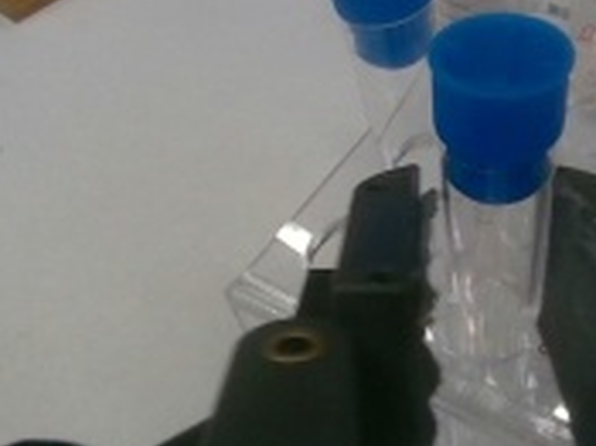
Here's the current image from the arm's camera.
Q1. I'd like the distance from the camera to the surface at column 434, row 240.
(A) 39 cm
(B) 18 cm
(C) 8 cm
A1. C

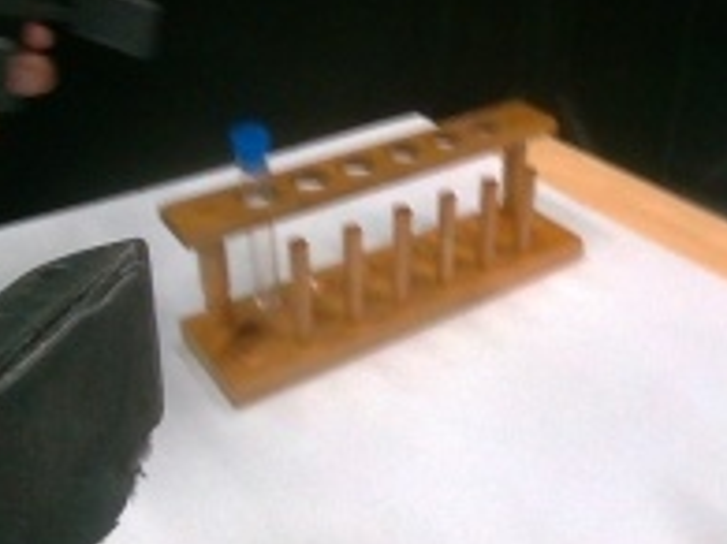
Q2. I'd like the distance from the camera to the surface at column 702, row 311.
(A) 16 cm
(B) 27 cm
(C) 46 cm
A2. C

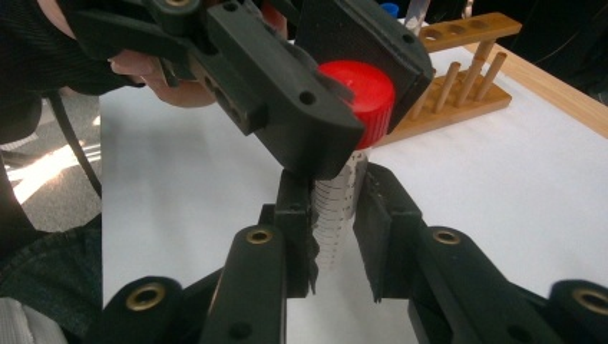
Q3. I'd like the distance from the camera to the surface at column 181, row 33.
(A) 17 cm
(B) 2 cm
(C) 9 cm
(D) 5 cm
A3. C

